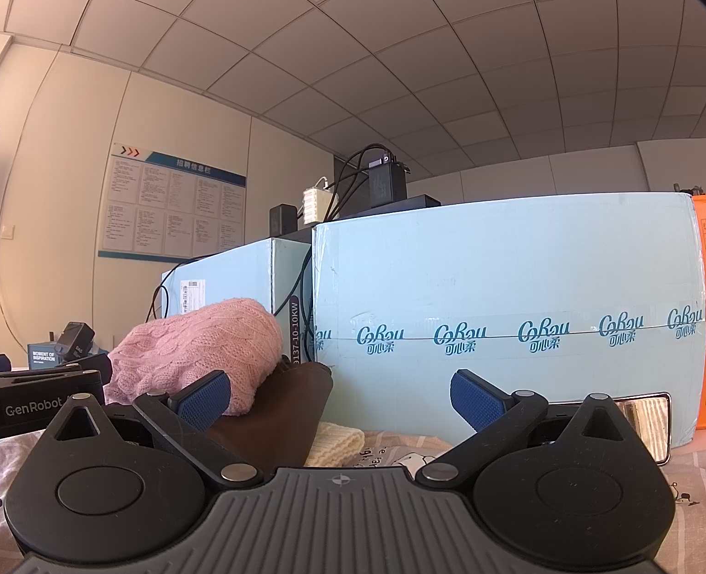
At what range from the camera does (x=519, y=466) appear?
5.5 cm

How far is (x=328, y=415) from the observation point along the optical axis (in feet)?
1.256

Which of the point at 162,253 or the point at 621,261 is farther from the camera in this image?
the point at 162,253

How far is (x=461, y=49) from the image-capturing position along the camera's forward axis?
187.0 centimetres

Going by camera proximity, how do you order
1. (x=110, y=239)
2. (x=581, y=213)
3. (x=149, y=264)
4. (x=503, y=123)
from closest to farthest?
(x=581, y=213)
(x=110, y=239)
(x=149, y=264)
(x=503, y=123)

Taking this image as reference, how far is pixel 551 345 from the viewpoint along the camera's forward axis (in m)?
0.287

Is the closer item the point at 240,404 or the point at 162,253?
the point at 240,404

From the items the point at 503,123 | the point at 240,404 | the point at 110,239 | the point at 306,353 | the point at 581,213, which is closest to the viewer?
the point at 240,404

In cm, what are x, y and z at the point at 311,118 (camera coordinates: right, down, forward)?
(-35.5, -151.1, 279.6)

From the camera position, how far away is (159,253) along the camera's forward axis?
199.5cm

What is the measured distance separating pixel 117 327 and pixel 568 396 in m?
2.193

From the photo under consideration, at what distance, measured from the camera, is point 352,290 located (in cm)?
38.2

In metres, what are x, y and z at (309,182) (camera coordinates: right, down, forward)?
(-0.419, -1.016, 3.211)

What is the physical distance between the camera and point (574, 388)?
0.891ft

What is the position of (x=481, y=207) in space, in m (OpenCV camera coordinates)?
(0.132, -0.081, 0.327)

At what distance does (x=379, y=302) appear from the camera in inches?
14.47

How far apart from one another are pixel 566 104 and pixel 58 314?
4118mm

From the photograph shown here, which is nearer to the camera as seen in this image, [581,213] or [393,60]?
[581,213]

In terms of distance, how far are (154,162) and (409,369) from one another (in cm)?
233.7

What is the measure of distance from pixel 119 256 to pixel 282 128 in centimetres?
192.4

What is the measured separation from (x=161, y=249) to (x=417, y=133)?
8.308ft

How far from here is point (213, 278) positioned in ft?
1.874

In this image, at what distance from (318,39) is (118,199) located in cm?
165.0
